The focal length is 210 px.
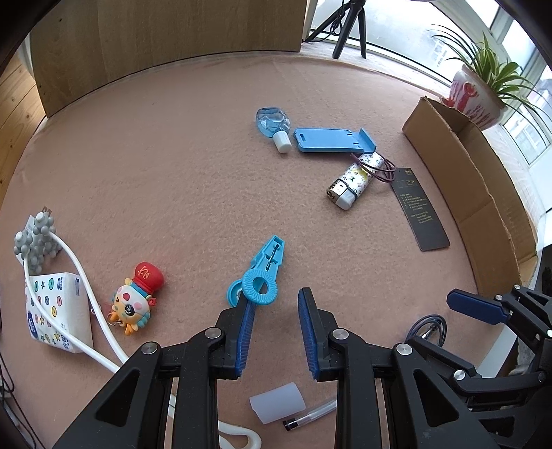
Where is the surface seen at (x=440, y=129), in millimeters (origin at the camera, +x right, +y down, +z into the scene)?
(187, -112, 173)

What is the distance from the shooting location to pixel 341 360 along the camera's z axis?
0.064 meters

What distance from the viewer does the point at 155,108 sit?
199mm

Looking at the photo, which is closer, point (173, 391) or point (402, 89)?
point (173, 391)

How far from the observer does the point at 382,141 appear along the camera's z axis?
0.715 feet

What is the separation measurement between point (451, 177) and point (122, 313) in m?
0.320

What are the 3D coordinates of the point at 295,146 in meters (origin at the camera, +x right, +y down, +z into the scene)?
(0.018, -0.073, 0.190)

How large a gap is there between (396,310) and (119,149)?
0.966ft

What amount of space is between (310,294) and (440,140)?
23.0 centimetres

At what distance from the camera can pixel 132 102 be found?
8.06 inches

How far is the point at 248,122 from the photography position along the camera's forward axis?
197mm

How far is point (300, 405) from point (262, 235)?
4.60 inches

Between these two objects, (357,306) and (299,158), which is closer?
(357,306)

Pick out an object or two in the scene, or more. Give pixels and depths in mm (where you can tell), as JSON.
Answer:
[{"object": "patterned tissue pack", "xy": [55, 312]}, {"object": "translucent cap", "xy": [277, 402], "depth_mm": 92}, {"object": "white cable", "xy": [85, 277]}, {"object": "light-blue plastic clip", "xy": [262, 274], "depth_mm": 112}]

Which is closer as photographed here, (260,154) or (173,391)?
(173,391)

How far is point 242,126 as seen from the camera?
19.4 cm

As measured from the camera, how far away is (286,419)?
0.308 ft

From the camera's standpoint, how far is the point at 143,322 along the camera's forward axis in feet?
0.333
